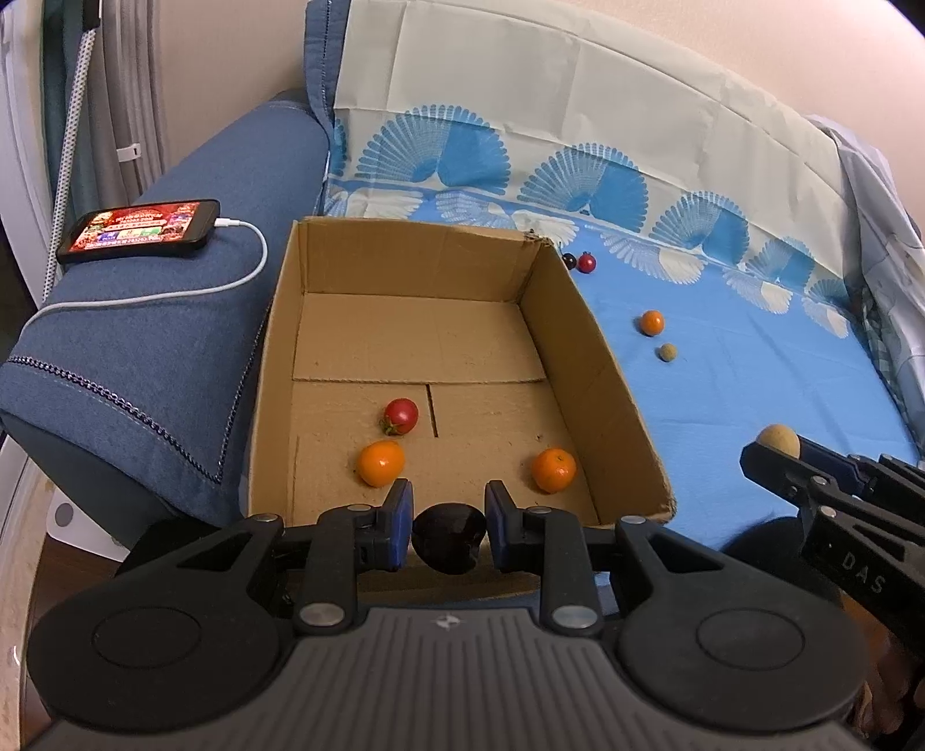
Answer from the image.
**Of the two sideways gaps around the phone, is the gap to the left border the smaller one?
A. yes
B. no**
A

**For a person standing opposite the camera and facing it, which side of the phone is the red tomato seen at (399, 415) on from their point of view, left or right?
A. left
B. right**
A

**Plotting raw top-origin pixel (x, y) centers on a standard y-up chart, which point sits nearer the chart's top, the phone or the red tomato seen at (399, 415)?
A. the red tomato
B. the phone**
A

